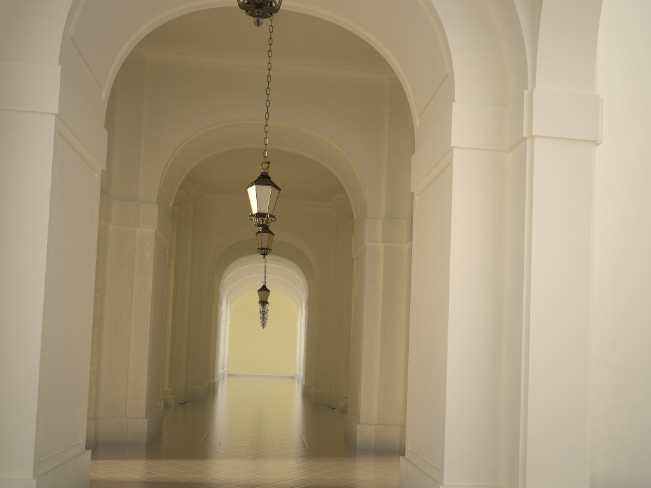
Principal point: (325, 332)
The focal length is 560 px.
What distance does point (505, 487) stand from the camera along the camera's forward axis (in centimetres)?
509

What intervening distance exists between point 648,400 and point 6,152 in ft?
24.4

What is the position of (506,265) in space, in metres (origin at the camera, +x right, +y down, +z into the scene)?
(1.71, -0.63, 5.27)

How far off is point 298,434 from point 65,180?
22.9 feet

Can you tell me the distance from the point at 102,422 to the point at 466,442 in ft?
20.5

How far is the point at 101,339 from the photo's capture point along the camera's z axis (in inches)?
353

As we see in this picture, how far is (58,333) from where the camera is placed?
519 cm

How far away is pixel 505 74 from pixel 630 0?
128 inches

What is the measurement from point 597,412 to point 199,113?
771cm

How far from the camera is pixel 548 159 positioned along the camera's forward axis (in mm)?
4936

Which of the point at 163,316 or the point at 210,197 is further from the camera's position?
the point at 210,197

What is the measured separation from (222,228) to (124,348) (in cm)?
952

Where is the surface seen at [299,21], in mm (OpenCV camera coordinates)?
(-389, -4701, 8416)

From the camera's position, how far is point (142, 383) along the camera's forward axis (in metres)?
9.22

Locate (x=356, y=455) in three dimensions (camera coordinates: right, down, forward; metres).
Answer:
(0.50, 1.96, 8.92)

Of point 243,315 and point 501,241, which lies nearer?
point 501,241

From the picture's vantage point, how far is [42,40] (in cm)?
488

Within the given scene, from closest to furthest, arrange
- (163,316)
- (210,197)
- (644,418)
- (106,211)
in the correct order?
(644,418), (106,211), (163,316), (210,197)

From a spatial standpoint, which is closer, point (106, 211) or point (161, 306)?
point (106, 211)

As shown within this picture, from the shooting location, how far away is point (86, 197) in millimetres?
5803

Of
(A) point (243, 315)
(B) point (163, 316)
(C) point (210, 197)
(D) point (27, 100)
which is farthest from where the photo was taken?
(A) point (243, 315)

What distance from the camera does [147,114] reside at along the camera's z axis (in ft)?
30.9

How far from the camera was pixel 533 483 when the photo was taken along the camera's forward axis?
15.8 feet
